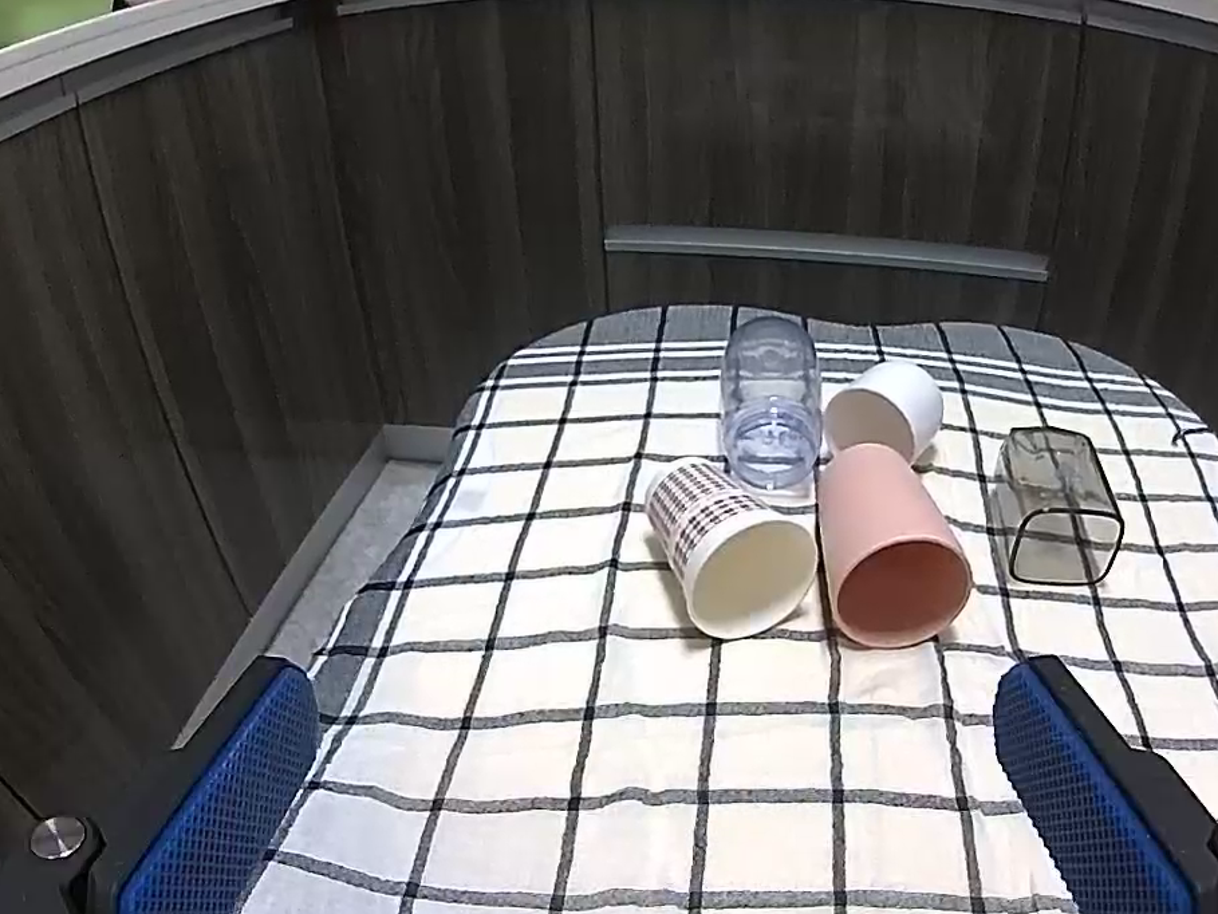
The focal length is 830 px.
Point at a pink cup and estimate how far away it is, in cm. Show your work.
Pixel: (889, 548)
Endpoints: (823, 555), (955, 532)
Size in pixels = √((955 - 823)² + (555 - 532)²) = 134 px
Physical size ≈ 6.9 cm
Distance = focal length · physical size / size in pixels = 830 · 6.9 / 134 = 42.7 cm
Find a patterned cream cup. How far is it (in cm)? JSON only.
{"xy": [729, 548], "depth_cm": 40.8}
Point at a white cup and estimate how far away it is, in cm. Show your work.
Pixel: (882, 410)
Endpoints: (827, 398), (942, 418)
Size in pixels = √((942 - 827)² + (418 - 398)²) = 117 px
Physical size ≈ 7.9 cm
Distance = focal length · physical size / size in pixels = 830 · 7.9 / 117 = 56.0 cm
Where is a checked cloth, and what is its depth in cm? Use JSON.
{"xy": [665, 861], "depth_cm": 31.9}
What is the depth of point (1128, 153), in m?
0.88
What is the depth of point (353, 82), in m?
0.98
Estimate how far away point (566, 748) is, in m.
0.37
